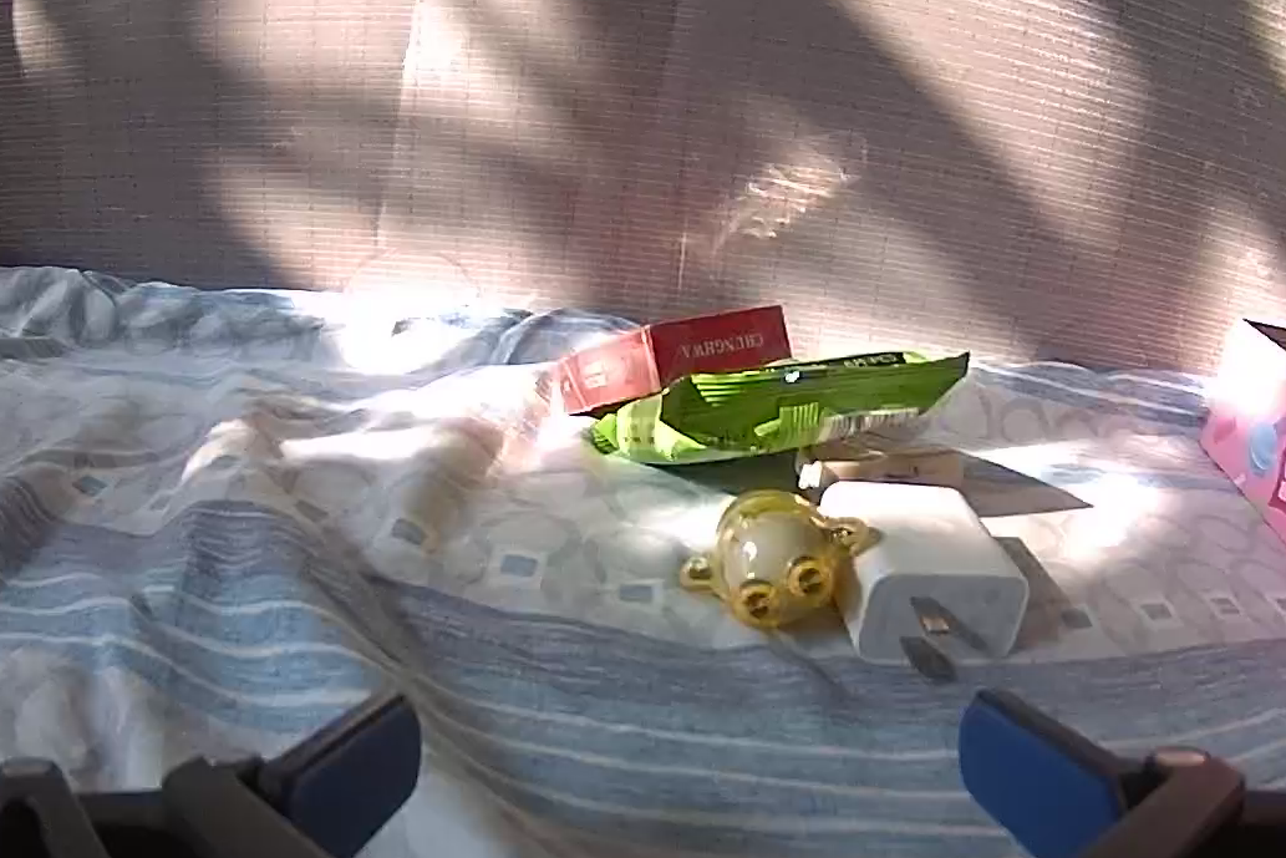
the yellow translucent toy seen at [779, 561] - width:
3.6 cm
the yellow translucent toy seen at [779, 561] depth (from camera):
24.1 cm
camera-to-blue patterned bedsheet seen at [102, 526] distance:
25.3 cm
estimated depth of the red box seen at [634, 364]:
31.9 cm
